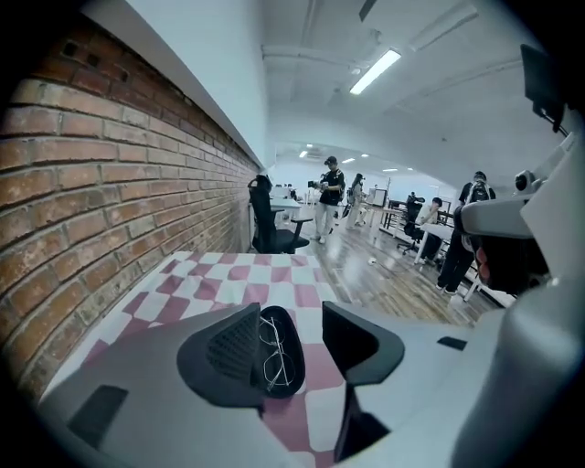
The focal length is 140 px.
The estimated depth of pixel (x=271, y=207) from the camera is 1.93 m.
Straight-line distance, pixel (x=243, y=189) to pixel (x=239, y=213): 0.36 m.
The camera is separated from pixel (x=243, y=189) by 1.68 m.
